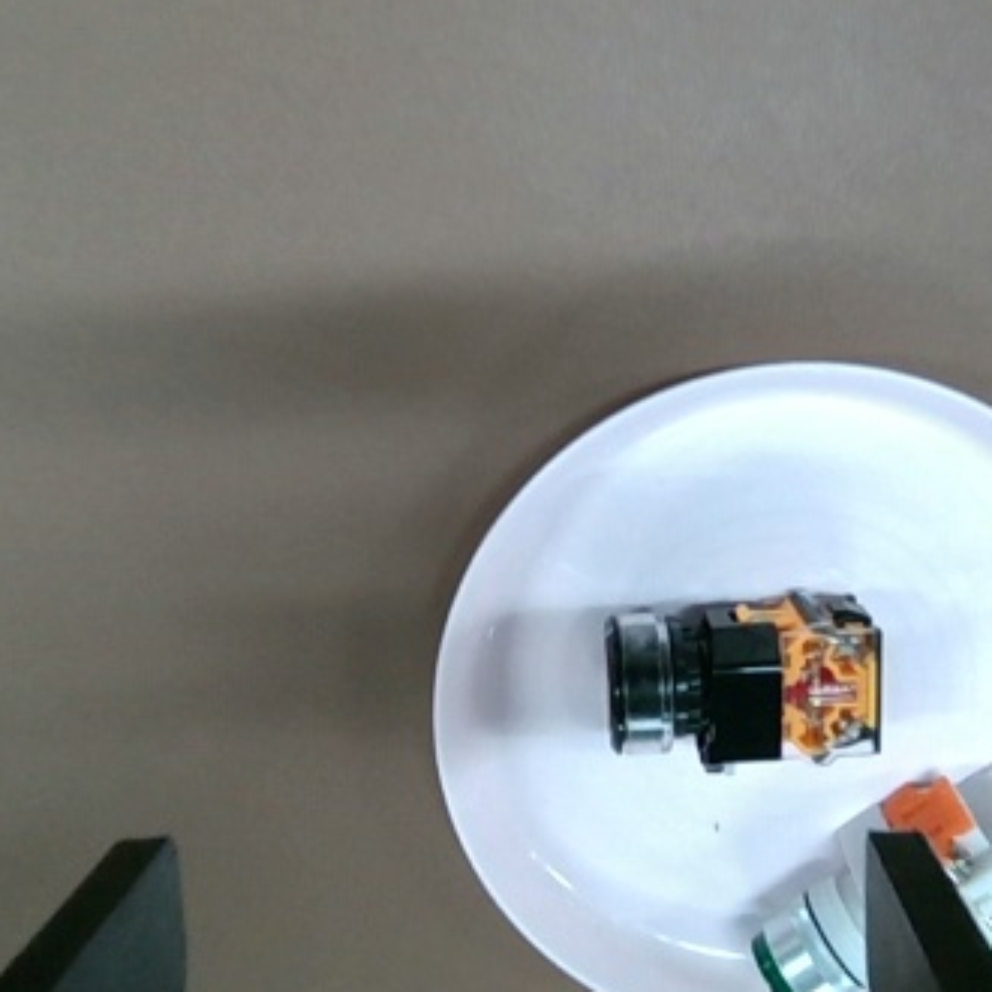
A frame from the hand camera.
**Question:** is the plate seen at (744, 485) more right than the gripper fingers
Answer yes or no.
**Answer:** Yes

**Question:** Guess how far the plate is from the lens. Use meters.
**Answer:** 0.299

**Question:** In the picture from the camera on the wrist, what's the up/down difference between the plate and the gripper's direction line (meters)? Positive means down.
**Answer:** -0.030

